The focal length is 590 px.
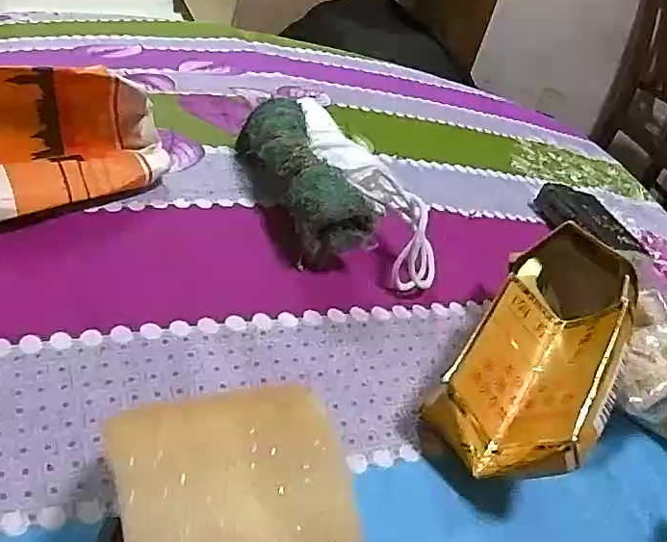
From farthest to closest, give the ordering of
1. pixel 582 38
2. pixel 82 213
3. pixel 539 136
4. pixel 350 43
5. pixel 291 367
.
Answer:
pixel 582 38 > pixel 350 43 > pixel 539 136 > pixel 82 213 > pixel 291 367

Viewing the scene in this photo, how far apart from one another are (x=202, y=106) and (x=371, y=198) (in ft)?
0.412

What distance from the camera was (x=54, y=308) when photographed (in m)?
0.162

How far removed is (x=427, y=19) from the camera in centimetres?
159.6

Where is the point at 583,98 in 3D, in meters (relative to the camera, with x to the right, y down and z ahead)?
(0.793, -0.560, 1.691)

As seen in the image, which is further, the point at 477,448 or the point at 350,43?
the point at 350,43

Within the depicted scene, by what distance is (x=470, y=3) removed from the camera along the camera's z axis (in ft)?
4.787

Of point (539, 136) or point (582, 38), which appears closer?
point (539, 136)

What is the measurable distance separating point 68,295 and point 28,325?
1.8 cm

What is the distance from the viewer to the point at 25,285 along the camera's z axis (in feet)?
0.543

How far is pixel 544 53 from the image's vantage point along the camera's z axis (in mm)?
1548

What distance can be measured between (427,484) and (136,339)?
9.3 cm

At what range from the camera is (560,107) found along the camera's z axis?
5.539 feet

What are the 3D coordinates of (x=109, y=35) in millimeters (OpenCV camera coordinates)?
(-149, -174, 377)

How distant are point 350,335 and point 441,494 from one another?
2.40 inches

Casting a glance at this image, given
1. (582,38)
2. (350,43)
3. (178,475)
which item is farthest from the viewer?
(582,38)

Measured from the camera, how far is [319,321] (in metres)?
0.194

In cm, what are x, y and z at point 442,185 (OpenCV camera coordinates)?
(5.9, -4.7, 31.3)

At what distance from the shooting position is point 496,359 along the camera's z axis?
0.169 metres

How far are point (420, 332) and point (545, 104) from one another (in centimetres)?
167.2

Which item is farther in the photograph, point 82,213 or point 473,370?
point 82,213

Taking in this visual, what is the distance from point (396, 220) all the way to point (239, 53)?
0.212 m

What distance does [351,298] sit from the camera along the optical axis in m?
0.208
